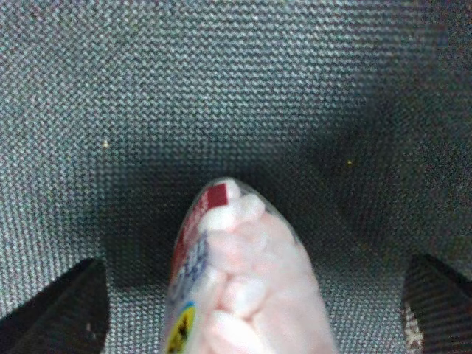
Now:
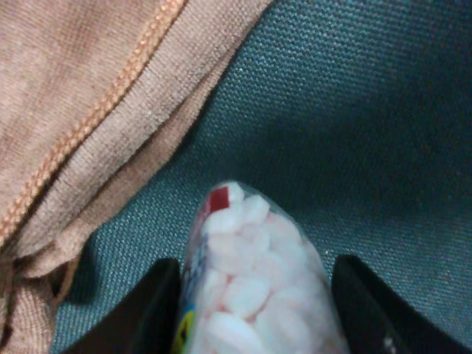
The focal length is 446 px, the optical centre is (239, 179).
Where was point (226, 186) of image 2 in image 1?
moved
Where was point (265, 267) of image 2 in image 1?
moved
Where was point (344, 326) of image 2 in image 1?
on the gripper
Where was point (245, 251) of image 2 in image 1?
moved
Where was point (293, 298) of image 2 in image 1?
moved
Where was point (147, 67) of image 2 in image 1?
out of view
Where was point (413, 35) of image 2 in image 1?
out of view
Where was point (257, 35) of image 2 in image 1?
out of view
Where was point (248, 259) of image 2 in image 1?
moved
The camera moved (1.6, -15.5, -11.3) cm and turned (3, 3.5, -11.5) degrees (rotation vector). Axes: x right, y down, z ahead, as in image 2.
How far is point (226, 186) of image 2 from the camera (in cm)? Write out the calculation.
In image 1: it moved, so can't triangulate
Estimated depth ≈ 11.8 cm
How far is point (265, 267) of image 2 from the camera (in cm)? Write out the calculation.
In image 1: it moved, so can't triangulate
Estimated depth ≈ 9.7 cm
